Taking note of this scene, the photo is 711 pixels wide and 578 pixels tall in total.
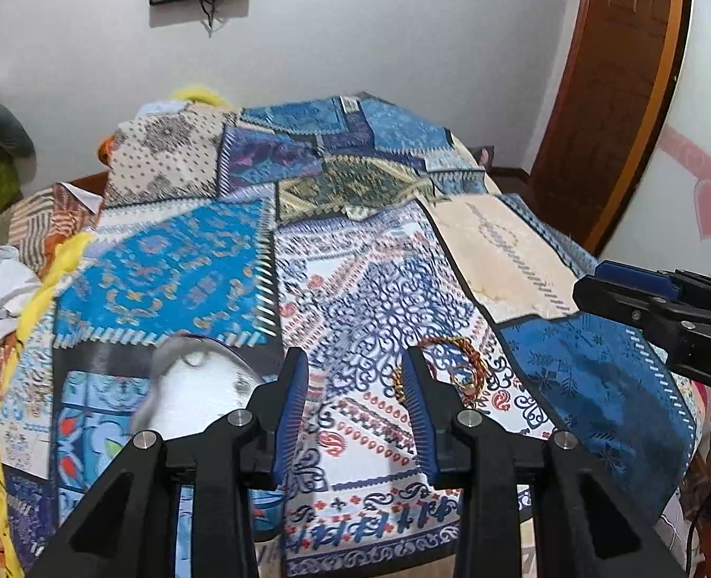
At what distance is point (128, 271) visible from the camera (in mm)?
256

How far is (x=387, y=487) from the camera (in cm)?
14.4

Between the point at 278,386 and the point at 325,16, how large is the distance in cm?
149.2

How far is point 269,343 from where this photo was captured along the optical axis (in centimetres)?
24.8

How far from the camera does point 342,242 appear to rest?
0.33 meters

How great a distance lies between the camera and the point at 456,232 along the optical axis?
1.112 ft

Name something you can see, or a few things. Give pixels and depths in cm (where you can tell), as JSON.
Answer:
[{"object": "patchwork bedspread", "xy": [371, 304], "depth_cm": 24.0}, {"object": "wooden door", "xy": [614, 81]}, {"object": "purple jewelry box", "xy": [196, 394], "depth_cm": 18.7}]

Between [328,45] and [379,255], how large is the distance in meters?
1.32

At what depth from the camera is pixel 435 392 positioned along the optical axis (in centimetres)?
9.2

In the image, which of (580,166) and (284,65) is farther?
(580,166)

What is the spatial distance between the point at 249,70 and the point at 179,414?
1.40m

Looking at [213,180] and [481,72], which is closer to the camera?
[213,180]

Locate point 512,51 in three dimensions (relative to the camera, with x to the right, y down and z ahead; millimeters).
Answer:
(907, -1351, 1330)

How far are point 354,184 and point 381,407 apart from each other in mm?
361

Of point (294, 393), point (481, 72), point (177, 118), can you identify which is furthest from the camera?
point (481, 72)

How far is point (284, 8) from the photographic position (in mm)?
932

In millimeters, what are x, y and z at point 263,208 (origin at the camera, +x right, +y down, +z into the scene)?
(-123, -107, 415)

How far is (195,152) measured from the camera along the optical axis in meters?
0.49
